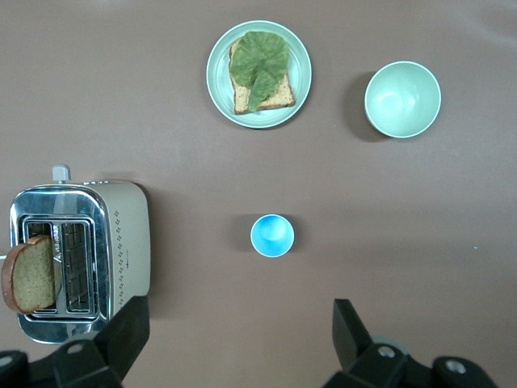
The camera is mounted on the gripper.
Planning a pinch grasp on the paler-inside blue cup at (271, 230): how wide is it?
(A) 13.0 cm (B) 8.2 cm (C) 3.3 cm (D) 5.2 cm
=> (B)
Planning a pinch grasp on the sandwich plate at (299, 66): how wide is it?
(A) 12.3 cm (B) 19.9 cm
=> (B)
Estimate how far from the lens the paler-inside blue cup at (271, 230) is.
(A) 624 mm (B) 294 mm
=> (A)
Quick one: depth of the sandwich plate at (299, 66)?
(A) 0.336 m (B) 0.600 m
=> (B)
